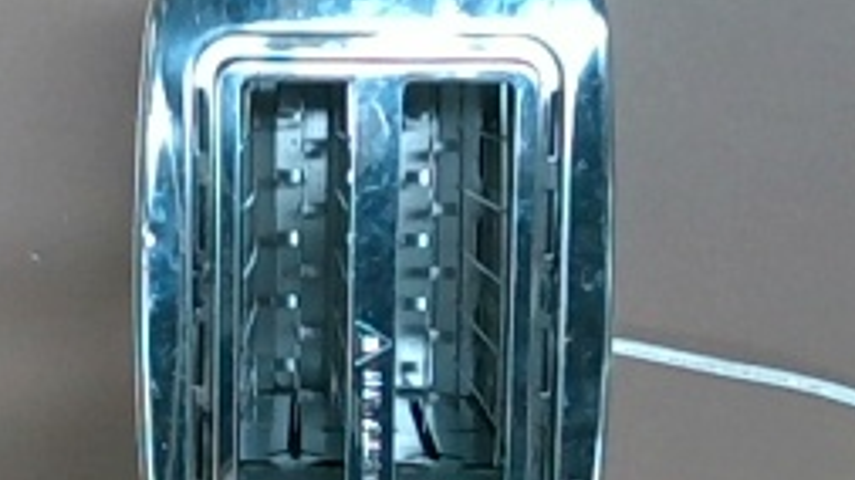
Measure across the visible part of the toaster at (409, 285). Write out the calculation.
Physical size ~ 15.1 cm
Edge pixels: (136, 285), (609, 285)
Size in the image = 609 - 136 = 473 px
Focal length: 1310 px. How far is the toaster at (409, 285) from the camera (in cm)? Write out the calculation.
Depth = focal length * physical size / size in the image = 1310 * 15.1 / 473 = 41.8 cm
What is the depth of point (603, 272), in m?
0.416
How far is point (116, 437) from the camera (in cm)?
60.6
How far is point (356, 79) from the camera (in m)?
0.407
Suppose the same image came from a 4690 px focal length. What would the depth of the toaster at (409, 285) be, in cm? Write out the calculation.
Depth = focal length * physical size / size in the image = 4690 * 15.1 / 473 = 149.7 cm
